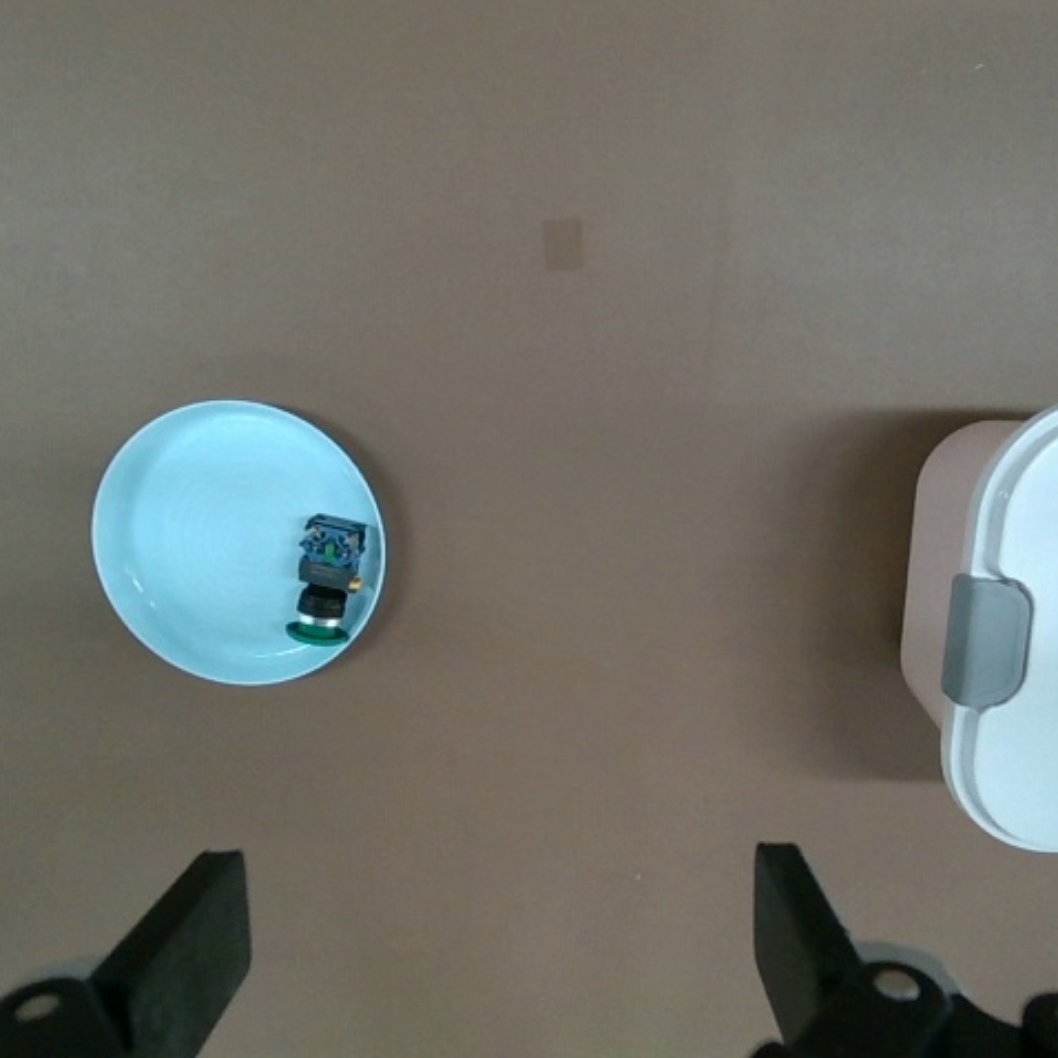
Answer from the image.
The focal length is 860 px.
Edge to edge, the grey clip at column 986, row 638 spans 39 millimetres.
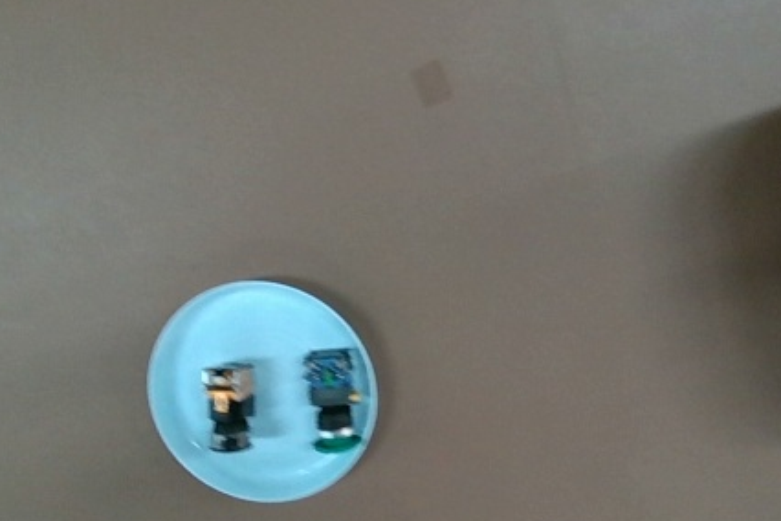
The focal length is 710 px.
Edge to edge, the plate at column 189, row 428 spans 191 millimetres.
